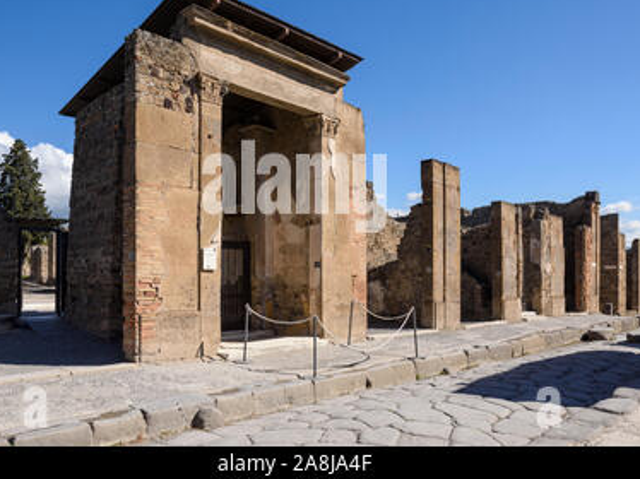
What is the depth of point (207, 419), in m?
4.539
